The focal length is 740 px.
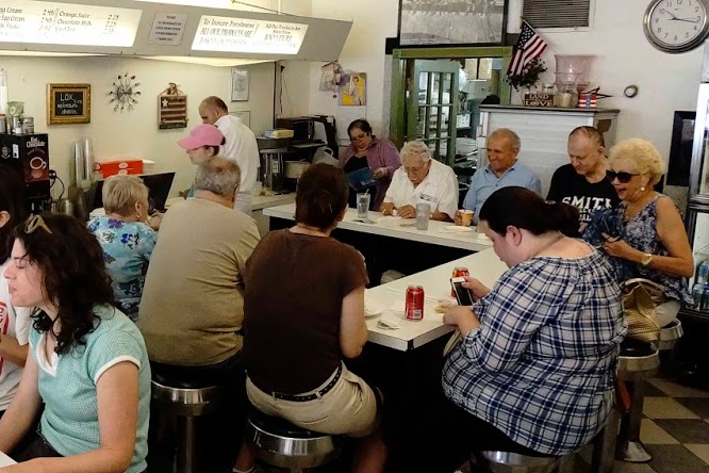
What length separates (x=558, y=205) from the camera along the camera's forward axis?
2709 millimetres

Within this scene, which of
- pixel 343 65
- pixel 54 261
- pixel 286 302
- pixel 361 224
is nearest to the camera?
pixel 54 261

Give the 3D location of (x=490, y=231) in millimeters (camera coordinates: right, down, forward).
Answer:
(444, -24, 2790)

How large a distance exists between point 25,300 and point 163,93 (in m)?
4.79

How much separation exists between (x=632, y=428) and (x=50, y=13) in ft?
13.6

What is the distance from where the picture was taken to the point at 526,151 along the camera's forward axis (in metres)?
6.23

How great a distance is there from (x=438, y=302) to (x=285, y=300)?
0.94 metres

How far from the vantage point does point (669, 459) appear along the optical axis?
429 centimetres

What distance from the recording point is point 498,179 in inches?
208

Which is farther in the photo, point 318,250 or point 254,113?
point 254,113

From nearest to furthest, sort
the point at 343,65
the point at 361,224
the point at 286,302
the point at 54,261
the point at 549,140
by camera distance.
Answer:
the point at 54,261
the point at 286,302
the point at 361,224
the point at 549,140
the point at 343,65

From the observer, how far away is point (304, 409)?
8.83 feet

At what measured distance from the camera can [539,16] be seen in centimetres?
637

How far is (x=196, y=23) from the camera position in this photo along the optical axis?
5.69 meters

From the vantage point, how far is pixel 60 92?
540 cm

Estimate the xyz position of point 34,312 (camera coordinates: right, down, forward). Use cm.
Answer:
(-103, 25, 224)

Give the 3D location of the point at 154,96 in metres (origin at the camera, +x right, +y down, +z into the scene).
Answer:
(-1.78, -1.24, 6.29)

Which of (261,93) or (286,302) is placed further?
(261,93)

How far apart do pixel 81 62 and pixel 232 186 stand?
3.05m

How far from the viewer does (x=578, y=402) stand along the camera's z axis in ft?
8.97

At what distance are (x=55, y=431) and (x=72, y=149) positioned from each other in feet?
13.4

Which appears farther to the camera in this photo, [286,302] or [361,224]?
[361,224]

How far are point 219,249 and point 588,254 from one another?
1318 mm
